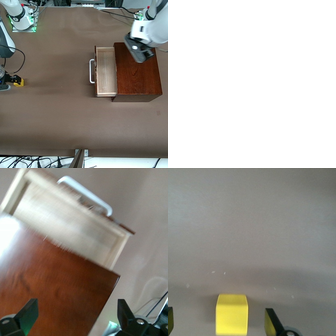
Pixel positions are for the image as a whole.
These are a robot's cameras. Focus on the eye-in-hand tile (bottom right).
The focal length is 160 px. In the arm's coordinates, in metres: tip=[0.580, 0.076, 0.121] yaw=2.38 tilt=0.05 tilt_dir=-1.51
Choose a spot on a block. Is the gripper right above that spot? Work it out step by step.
Block: pixel (232, 314)
Going straight down, the gripper lands at: (226, 282)
Offset right in the image ≈ 0.010 m
Offset up in the image ≈ -0.037 m
Image right, in the arm's axes = (cos(yaw), sin(yaw)) = (cos(2.38), sin(2.38)) = (-0.724, 0.690)
Image up, in the arm's axes = (-sin(yaw), cos(yaw)) = (-0.690, -0.724)
Move = offset right * image right + offset up * image up = 0.010 * (-0.724, 0.690) + (-0.037) * (-0.690, -0.724) = (0.018, 0.034) m
Goal = tip + move = (0.580, 0.076) + (0.018, 0.034) = (0.598, 0.110) m
Length of the move = sqrt(0.018^2 + 0.034^2) = 0.038 m
Lined up (within 0.02 m)? 0.038 >= 0.02, so no
